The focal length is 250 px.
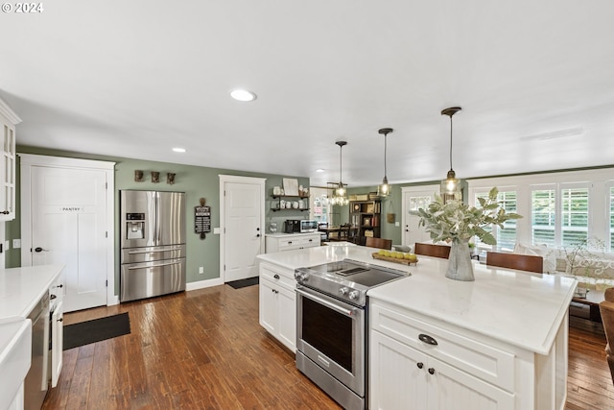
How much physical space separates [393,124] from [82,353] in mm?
3842

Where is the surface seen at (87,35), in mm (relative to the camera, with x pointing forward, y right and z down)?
(1146, -990, -767)

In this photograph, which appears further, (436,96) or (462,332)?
(436,96)

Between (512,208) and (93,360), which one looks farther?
(512,208)

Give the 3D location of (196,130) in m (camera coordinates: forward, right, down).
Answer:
(2.57, -1.12, -0.76)

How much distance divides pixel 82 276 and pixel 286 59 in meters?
4.25

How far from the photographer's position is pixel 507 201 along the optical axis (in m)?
5.61

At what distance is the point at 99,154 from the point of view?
3.68m

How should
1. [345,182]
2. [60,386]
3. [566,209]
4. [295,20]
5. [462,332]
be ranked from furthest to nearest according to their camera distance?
1. [345,182]
2. [566,209]
3. [60,386]
4. [462,332]
5. [295,20]

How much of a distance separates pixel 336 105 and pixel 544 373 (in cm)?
195

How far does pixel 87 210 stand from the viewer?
3629 mm

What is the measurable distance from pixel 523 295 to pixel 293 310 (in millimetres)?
1774

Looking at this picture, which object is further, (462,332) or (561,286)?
(561,286)

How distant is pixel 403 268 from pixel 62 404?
294cm

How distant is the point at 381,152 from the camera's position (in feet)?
11.5

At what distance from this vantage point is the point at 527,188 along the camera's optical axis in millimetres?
5328

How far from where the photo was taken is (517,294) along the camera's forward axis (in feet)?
5.42

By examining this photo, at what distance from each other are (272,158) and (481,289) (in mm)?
3138

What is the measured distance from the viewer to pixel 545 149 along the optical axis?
3.25 meters

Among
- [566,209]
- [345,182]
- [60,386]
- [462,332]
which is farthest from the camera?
[345,182]

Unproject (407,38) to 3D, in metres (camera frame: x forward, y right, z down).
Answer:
(1.17, 0.46, -0.76)

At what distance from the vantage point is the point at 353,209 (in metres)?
8.65

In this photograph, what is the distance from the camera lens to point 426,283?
1.89m
